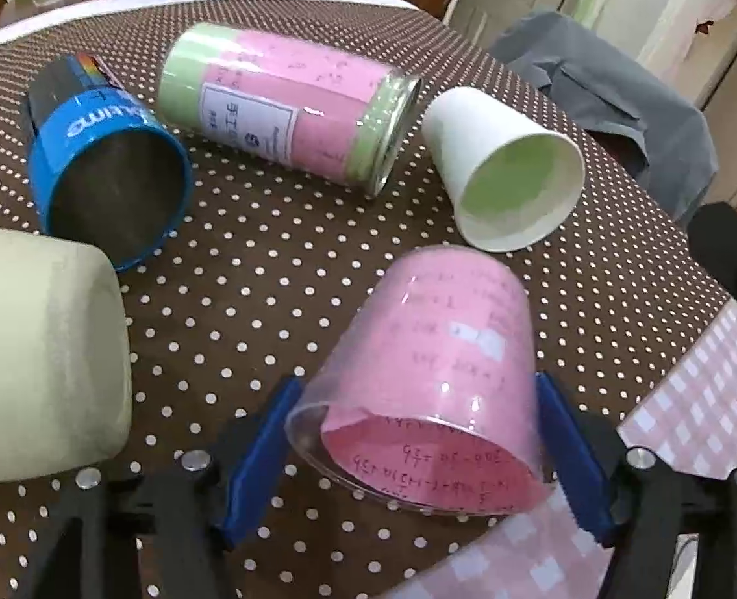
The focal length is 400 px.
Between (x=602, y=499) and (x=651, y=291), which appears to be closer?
(x=602, y=499)

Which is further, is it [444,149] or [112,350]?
[444,149]

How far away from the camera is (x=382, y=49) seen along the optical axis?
355mm

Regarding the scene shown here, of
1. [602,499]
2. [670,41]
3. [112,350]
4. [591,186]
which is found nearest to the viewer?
[602,499]

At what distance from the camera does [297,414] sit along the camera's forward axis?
9.4 cm

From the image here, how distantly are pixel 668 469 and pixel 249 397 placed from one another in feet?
0.415

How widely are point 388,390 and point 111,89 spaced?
159 mm

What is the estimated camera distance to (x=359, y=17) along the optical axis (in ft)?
1.383

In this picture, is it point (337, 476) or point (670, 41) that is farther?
point (670, 41)

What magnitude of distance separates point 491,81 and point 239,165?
308 mm

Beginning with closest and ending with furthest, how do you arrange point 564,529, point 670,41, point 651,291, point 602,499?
1. point 602,499
2. point 564,529
3. point 651,291
4. point 670,41

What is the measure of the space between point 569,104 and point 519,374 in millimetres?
658

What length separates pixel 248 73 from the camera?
0.161m

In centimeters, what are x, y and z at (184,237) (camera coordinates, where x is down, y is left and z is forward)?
(-2.7, 8.5, 16.8)

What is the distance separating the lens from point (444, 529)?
0.116m

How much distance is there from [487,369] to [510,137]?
0.366ft

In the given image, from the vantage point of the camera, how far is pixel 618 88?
501 mm

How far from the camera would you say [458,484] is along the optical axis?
0.364 feet

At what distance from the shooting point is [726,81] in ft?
5.849

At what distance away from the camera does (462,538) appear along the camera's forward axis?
0.377ft

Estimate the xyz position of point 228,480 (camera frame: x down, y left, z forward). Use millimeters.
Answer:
(36, 29, 72)

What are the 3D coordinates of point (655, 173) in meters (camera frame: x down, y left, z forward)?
(-0.189, -0.434, 0.474)

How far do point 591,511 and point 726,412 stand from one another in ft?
0.714
